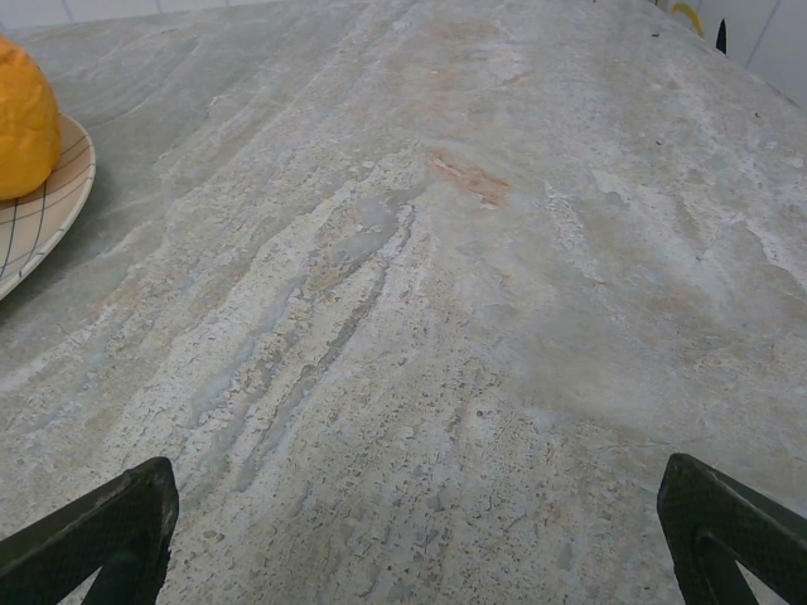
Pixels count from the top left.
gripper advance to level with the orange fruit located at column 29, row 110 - 13.9 cm.
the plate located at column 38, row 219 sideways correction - Left 16.5 cm.
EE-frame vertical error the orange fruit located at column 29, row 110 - Up 5.7 cm.
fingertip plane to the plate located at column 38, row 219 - 13.4 cm.
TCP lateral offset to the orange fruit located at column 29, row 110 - Left 15.7 cm.
